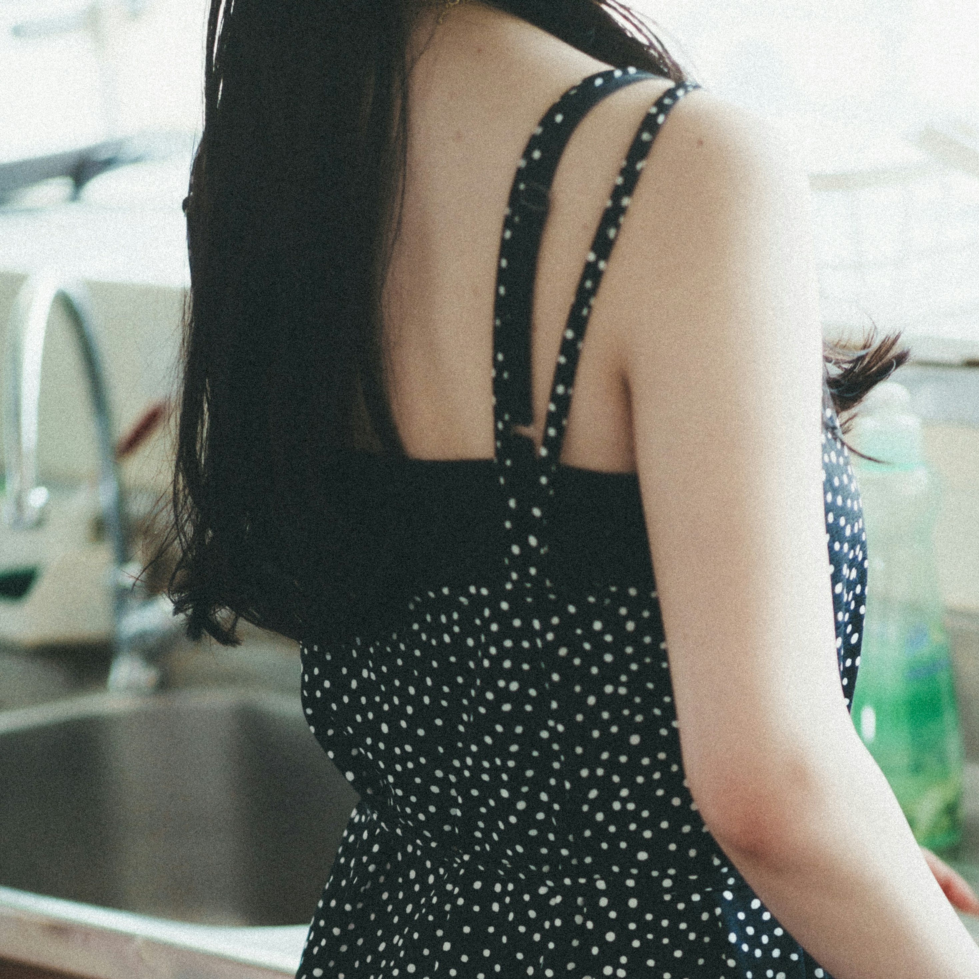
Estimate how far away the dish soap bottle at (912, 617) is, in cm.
278.9
